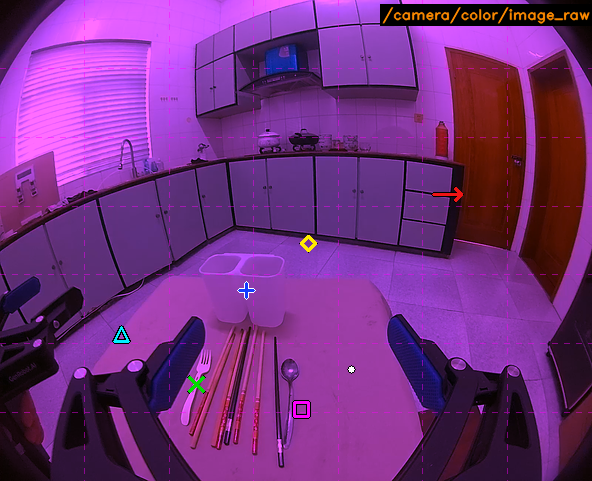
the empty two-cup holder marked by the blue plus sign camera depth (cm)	38
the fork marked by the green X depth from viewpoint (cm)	29
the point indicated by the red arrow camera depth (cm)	133
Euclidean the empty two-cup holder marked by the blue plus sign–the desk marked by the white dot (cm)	22
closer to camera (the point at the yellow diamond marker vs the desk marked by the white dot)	desk marked by the white dot
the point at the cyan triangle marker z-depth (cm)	37
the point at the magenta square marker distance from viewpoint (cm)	26
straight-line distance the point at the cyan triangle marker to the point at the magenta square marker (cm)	41
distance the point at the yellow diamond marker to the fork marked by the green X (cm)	173
